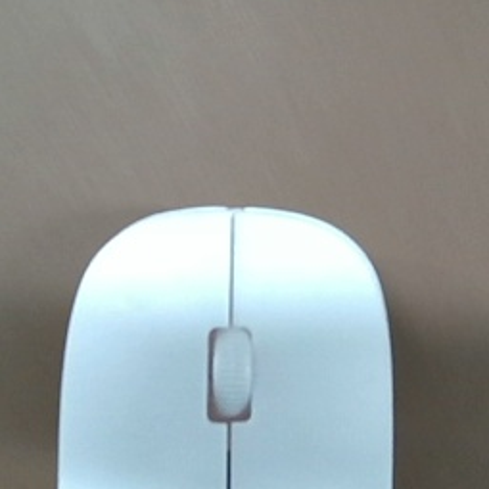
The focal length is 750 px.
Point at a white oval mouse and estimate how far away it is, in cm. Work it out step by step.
Location: (225, 474)
Opposite edges: (60, 463), (392, 463)
Apparent size = 392 - 60 = 332 px
Real size ~ 5.6 cm
Distance = focal length * real size / apparent size = 750 * 5.6 / 332 = 12.7 cm
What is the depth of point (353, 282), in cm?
12.8
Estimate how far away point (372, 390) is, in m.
0.127
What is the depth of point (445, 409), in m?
0.164
